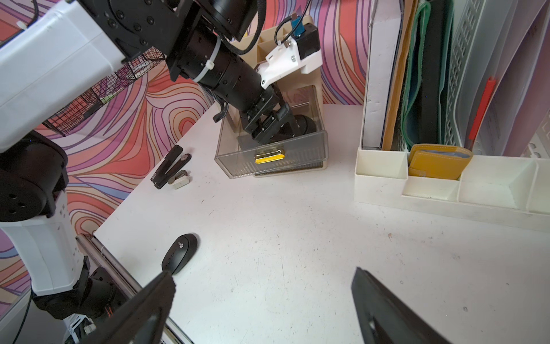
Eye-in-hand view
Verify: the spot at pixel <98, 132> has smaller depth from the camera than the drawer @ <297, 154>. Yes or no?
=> no
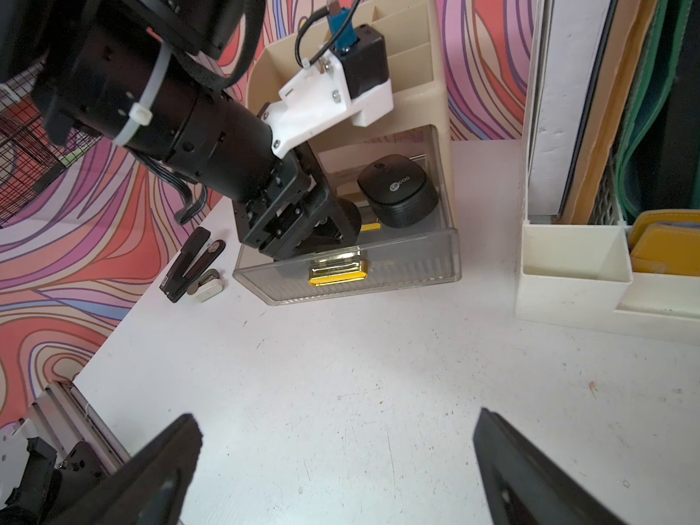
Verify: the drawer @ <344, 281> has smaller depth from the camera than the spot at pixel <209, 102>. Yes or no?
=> no
